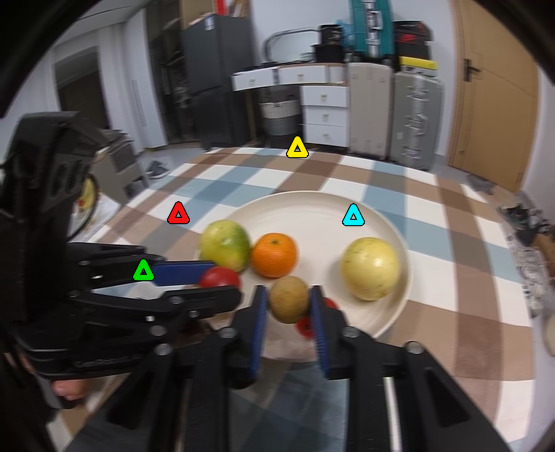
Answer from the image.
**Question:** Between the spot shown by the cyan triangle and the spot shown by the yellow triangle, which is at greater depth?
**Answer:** spot shown by the yellow triangle

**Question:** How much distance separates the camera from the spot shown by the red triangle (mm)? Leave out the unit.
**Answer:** 331

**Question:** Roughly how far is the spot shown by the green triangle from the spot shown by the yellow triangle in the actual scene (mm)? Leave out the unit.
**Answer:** 2269

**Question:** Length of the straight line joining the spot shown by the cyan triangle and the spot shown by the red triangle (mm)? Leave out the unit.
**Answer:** 280

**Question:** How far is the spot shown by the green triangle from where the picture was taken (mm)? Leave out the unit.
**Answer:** 129

